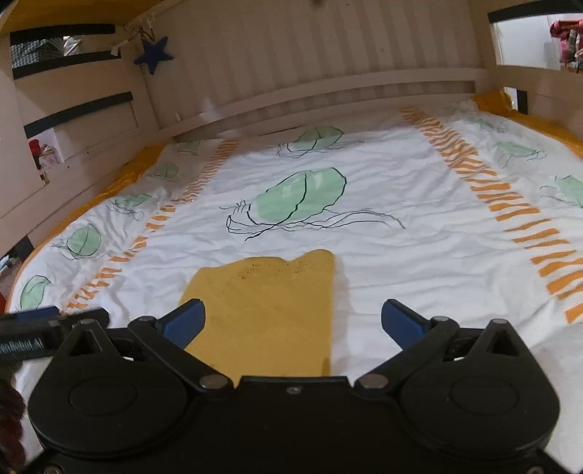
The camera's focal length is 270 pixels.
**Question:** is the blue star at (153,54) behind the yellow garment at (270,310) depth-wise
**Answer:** Yes

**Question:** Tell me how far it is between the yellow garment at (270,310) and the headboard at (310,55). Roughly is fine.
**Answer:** About 1259 mm.

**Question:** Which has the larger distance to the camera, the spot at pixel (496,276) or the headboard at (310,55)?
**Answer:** It would be the headboard at (310,55).

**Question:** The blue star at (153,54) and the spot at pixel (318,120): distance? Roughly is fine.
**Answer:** I get 1023 mm.

